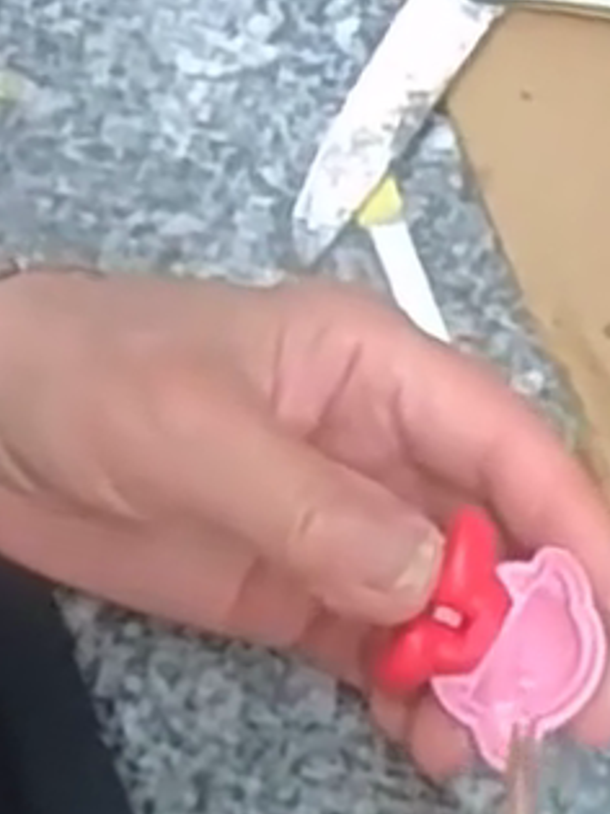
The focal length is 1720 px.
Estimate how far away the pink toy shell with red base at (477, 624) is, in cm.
28.9
